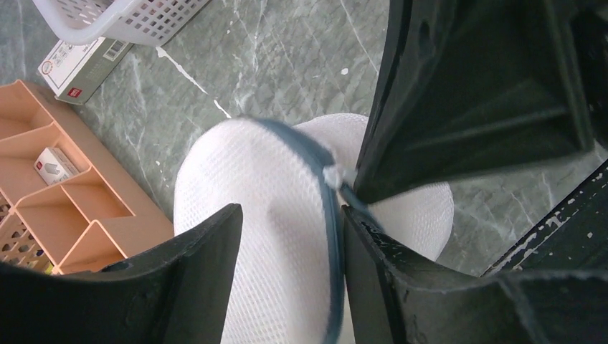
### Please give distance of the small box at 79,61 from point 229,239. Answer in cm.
Straight line: 37.1 cm.

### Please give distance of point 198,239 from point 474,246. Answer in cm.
Straight line: 26.2 cm.

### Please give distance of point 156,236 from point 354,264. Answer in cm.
Straight line: 27.1 cm.

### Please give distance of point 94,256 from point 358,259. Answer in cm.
Straight line: 31.3 cm.

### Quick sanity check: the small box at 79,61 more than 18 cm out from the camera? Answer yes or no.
Yes

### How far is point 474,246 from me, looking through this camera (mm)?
About 275 mm from the camera.

